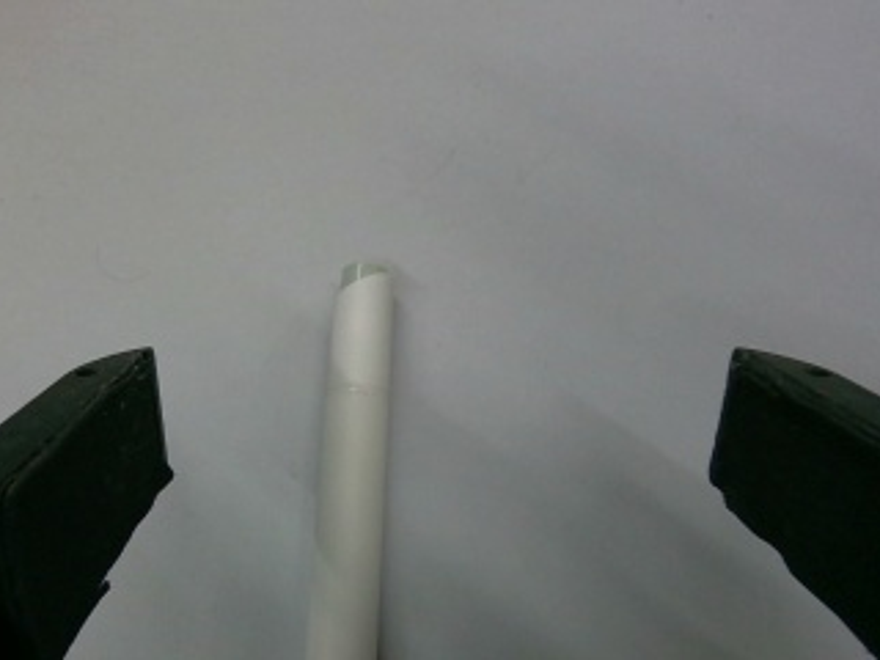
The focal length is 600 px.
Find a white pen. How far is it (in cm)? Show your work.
Pixel: (356, 455)
Edge pixels: (321, 460), (386, 464)
Size in the image = √((386 − 321)² + (464 − 460)²) = 65 px
Actual size ≈ 1.3 cm
Distance from the camera = focal length × actual size / size in the image = 600 × 1.3 / 65 = 12.0 cm
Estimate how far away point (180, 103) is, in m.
0.16
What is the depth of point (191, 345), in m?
0.14
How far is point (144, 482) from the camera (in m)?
0.08
